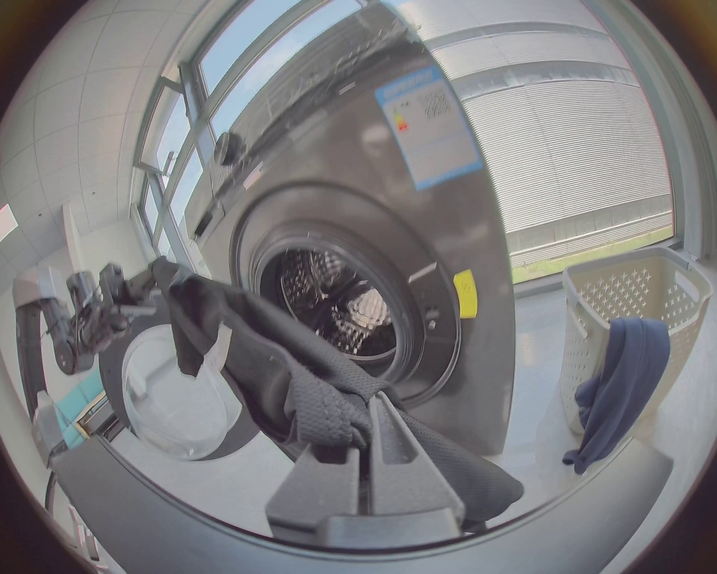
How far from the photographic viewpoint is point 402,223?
19.6cm

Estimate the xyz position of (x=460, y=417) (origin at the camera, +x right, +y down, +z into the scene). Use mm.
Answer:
(188, 244, 294)

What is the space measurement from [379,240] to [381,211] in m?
0.033

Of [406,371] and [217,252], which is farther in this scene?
[217,252]

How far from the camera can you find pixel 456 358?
0.796ft

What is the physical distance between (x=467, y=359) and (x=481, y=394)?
0.086m

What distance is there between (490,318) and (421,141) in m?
0.202

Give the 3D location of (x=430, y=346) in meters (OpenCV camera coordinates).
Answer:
(0.100, 0.084, 0.257)

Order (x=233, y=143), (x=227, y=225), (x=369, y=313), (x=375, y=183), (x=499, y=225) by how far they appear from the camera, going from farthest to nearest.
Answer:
(x=369, y=313) → (x=227, y=225) → (x=233, y=143) → (x=375, y=183) → (x=499, y=225)

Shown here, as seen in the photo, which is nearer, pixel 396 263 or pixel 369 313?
pixel 396 263

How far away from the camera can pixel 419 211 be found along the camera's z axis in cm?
18.1

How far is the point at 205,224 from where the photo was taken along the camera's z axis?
338mm

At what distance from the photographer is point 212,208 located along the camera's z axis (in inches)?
11.84

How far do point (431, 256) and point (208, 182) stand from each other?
401mm

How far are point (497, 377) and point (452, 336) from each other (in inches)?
3.97

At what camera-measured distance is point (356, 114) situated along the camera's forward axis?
15.6 centimetres

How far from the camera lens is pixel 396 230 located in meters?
0.204

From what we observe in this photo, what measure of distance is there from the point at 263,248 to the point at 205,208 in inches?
6.33

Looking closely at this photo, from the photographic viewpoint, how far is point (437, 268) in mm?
202

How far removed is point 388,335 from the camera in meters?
0.444

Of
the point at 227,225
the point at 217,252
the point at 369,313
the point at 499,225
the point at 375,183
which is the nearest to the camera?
the point at 499,225

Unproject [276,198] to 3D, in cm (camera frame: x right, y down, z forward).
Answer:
(-11.8, -12.6, 25.0)
